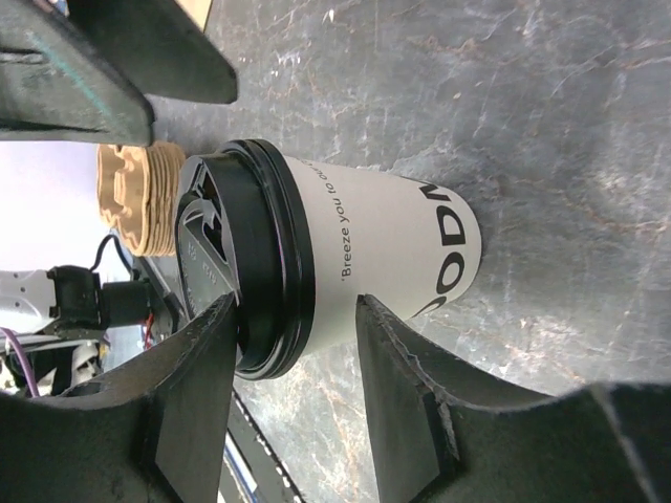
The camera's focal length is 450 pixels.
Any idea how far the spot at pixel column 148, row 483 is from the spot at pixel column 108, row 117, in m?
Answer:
Just about 0.106 m.
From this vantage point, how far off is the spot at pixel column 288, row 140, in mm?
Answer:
Roughly 339 mm from the viewpoint.
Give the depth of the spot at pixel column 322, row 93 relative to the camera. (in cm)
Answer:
Somewhere near 30.4 cm.
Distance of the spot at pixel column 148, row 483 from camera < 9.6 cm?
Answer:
Yes
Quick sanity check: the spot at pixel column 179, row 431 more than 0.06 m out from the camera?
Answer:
Yes
